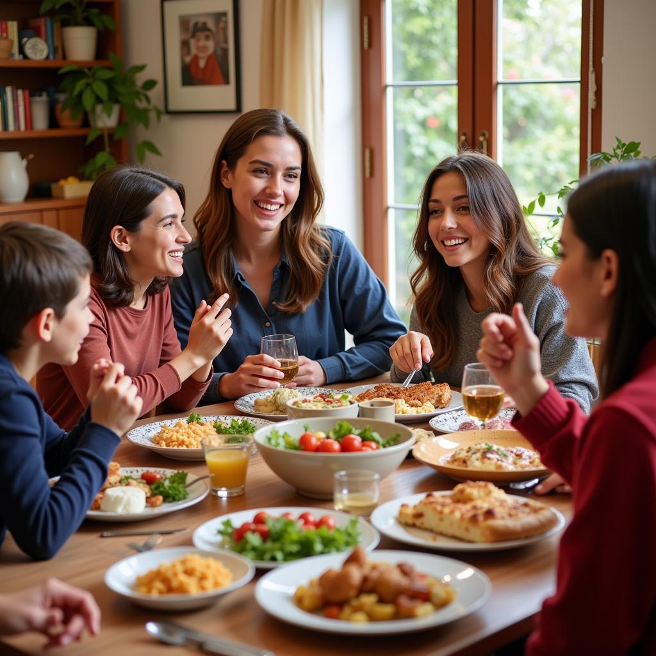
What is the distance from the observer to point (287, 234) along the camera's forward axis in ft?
10.0

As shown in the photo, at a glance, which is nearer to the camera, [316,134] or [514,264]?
[514,264]

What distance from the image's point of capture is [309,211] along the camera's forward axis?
308 cm

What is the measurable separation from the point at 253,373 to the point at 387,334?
65 cm

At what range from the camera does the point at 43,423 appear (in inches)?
68.8

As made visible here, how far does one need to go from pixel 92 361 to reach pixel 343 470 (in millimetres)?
983

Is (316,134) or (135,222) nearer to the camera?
(135,222)

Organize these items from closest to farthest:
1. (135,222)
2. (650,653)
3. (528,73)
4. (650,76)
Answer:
(650,653), (135,222), (650,76), (528,73)

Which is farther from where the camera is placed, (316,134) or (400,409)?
(316,134)

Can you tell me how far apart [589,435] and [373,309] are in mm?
1840

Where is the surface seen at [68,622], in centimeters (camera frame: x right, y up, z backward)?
(-35, -40, -126)

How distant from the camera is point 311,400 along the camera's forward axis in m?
2.15

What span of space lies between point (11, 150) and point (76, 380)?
3.22m

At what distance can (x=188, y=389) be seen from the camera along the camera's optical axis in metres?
2.54

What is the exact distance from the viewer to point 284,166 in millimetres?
2977

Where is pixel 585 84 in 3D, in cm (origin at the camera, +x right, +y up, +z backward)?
(101, 95, -365)

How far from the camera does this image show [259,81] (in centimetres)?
464

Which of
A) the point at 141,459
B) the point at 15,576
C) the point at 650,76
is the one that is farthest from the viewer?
the point at 650,76

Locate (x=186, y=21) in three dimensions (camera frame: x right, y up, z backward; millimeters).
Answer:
(-750, 1627, -4961)

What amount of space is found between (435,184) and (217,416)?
3.10ft

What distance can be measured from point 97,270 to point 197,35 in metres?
2.71

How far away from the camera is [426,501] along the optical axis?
1.57 metres

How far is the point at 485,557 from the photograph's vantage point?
58.6 inches
